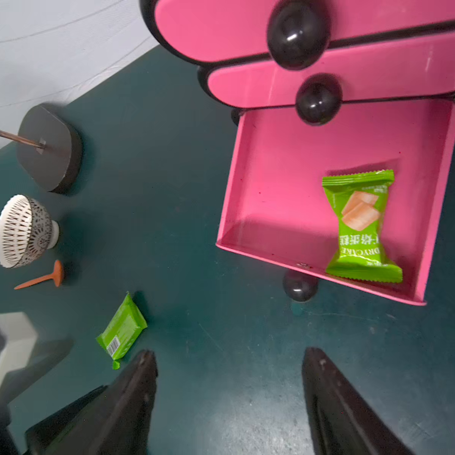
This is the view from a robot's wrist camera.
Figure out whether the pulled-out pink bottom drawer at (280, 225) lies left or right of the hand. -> Confirmed: right.
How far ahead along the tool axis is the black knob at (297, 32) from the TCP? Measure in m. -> 0.08 m.
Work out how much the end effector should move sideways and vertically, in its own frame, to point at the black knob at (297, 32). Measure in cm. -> The in-plane displacement from the gripper axis to the black knob at (297, 32) amounts to 3 cm right and 11 cm up.
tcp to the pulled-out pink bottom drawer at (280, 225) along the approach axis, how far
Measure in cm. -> 18 cm forward.
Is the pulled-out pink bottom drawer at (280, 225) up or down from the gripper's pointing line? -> For pointing at the pulled-out pink bottom drawer at (280, 225), the required vertical shift in gripper coordinates is down.
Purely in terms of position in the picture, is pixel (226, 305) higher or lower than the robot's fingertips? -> Pixel (226, 305) is higher in the picture.
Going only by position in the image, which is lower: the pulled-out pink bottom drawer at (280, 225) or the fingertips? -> In the image, the fingertips appear lower than the pulled-out pink bottom drawer at (280, 225).
